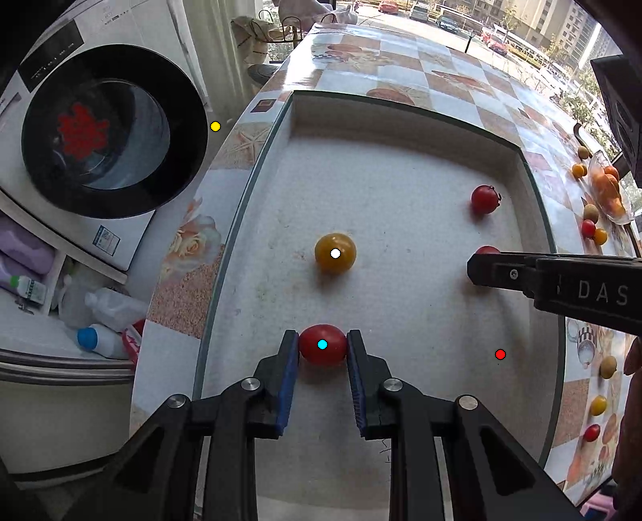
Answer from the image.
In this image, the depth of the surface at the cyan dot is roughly 4 in.
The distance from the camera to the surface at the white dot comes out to 5 in.
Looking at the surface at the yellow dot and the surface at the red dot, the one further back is the surface at the yellow dot.
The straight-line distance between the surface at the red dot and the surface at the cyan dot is 5 in.
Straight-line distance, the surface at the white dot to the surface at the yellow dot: 48 in.
